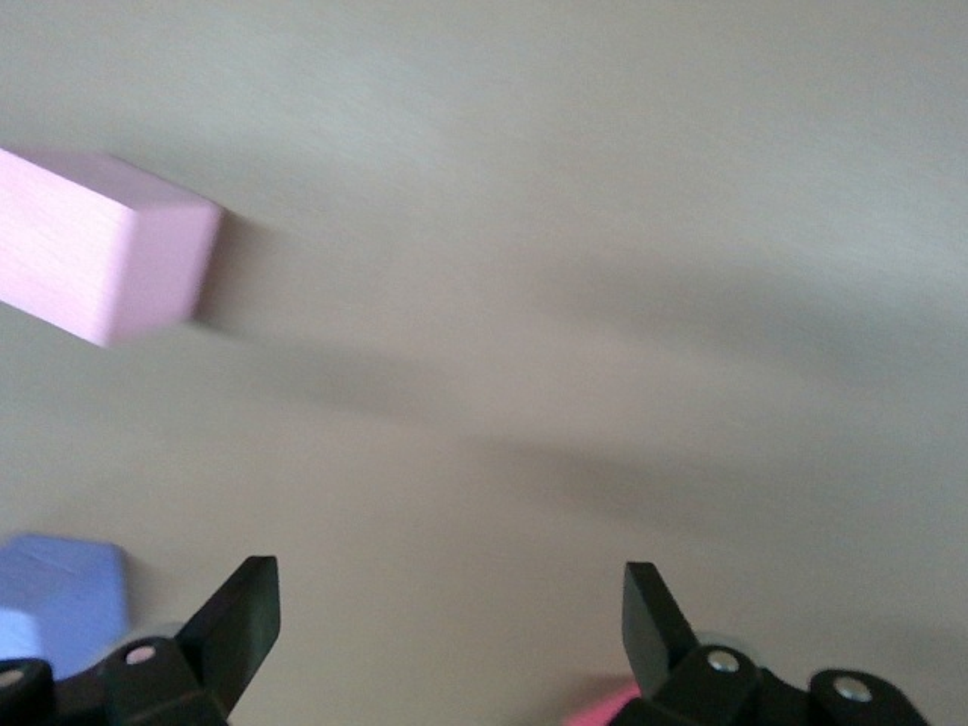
Quick one: lateral offset from the jaws to the pink block at (106, 242)?
A. 135 mm to the right
B. 135 mm to the left
B. 135 mm to the left
How far does the sky blue block at (62, 586) sit to either side of the jaws?
A. 210 mm to the left
B. 210 mm to the right
A. 210 mm to the left
how far is the sky blue block at (62, 586) in front of gripper along the direction its pointing
A. 131 mm
B. 65 mm
A. 131 mm
